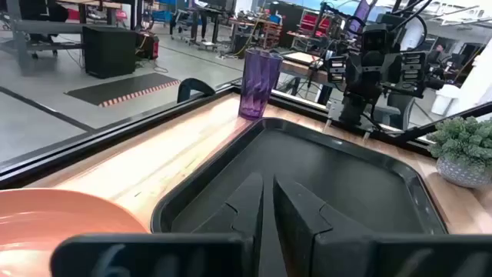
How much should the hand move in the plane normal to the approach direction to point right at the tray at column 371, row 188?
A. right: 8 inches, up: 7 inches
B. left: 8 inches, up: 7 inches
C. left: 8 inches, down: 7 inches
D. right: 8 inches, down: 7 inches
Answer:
D
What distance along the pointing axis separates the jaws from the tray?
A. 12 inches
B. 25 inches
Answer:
A
